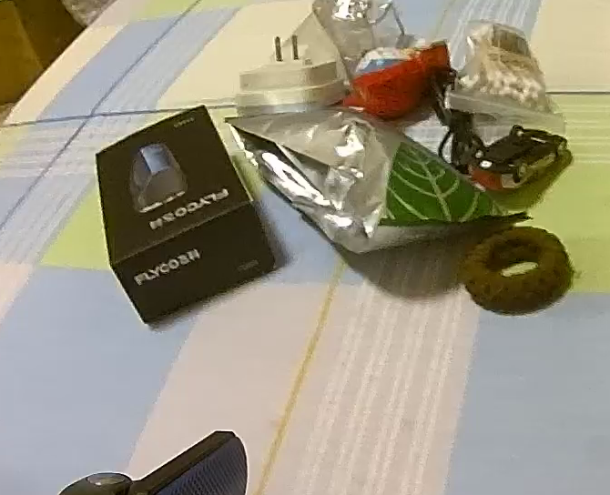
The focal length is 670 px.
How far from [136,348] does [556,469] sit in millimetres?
224

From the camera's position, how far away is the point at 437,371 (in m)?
0.292

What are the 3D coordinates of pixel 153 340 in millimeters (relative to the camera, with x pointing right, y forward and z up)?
(-82, 359, -48)

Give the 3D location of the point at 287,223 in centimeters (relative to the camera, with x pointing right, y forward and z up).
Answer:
(-1.0, 39.5, 1.4)

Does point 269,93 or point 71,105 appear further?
point 71,105

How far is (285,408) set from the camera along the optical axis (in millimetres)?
303

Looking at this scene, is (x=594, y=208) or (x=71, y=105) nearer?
(x=594, y=208)

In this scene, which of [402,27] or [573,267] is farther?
[402,27]

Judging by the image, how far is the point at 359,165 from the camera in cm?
35.3

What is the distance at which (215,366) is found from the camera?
13.09 inches

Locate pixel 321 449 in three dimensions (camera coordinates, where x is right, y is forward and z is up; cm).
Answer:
(0.5, 28.1, -8.5)

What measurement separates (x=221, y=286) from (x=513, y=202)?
16.2 centimetres

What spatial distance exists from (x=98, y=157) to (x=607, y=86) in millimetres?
336

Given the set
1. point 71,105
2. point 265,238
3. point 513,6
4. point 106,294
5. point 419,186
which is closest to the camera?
point 419,186

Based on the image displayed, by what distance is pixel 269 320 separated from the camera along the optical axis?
34.4 centimetres

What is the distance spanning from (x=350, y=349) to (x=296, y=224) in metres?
0.102

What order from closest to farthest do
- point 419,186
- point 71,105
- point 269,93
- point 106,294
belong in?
point 419,186, point 106,294, point 269,93, point 71,105

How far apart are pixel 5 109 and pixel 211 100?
40.67 inches

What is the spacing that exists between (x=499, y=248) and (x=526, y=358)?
5.8 centimetres

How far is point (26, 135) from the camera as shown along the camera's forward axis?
1.980 ft

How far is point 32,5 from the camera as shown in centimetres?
127.6

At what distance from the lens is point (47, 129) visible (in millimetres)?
595

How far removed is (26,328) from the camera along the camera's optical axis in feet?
1.313
